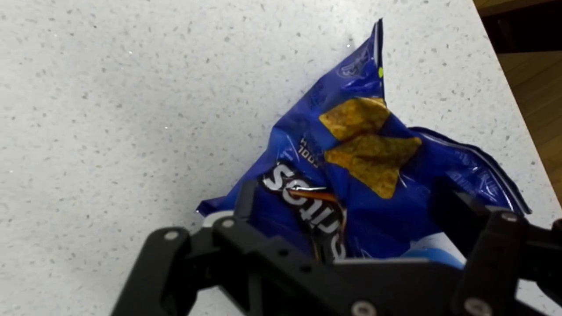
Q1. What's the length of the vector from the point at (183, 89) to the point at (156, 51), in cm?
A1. 2.6 cm

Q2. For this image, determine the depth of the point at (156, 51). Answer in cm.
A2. 18.7 cm

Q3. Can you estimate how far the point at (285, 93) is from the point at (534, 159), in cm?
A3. 16.9 cm

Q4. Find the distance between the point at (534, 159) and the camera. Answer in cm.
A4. 21.0 cm

